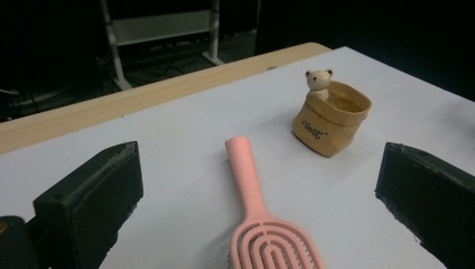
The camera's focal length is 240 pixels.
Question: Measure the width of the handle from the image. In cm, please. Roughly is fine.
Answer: 2 centimetres

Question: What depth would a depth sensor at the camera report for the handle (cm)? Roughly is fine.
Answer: 29 centimetres

